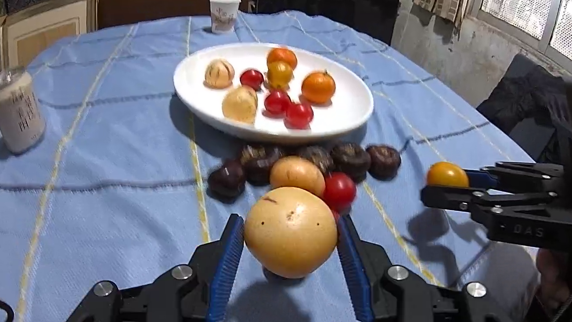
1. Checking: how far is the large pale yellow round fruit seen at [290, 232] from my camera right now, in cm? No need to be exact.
The camera is 11 cm from the large pale yellow round fruit seen at [290, 232].
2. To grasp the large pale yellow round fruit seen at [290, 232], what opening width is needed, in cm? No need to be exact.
It measures about 4 cm.
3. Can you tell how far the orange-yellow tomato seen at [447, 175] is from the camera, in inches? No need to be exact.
The depth is 7 in.
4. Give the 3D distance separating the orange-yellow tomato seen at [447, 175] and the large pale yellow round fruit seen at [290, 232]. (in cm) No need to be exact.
Roughly 15 cm in a straight line.
